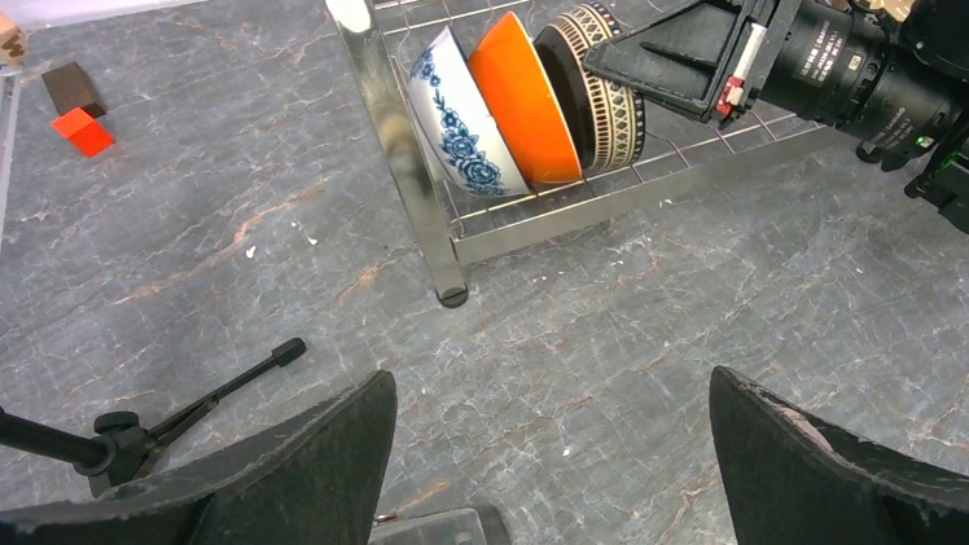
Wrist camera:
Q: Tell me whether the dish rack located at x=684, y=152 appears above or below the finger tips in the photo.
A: In the photo, the dish rack located at x=684, y=152 is above the finger tips.
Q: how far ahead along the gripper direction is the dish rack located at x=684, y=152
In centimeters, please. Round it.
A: It's 33 cm.
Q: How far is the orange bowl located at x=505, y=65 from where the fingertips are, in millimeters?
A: It's 249 mm.
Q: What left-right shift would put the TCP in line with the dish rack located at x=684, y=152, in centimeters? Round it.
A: It comes to 11 cm right.
